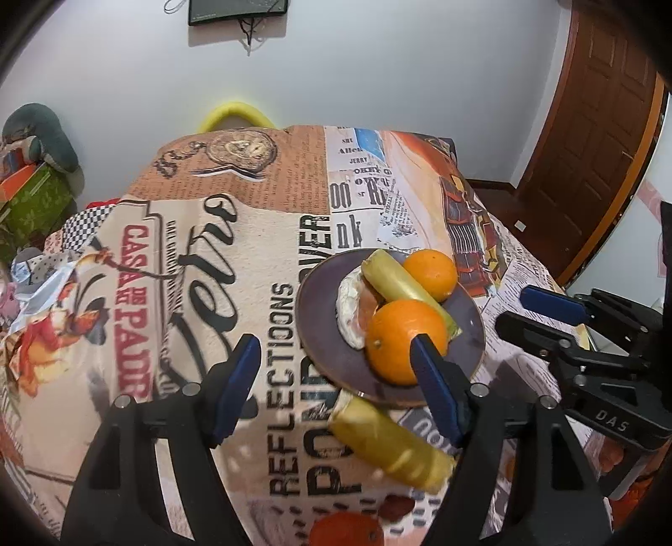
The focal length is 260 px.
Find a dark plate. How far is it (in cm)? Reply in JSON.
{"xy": [334, 359], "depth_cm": 20.0}
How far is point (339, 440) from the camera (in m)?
0.170
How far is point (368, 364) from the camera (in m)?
0.208
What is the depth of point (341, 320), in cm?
22.5
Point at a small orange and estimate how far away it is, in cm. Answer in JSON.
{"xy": [397, 321], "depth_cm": 17.5}
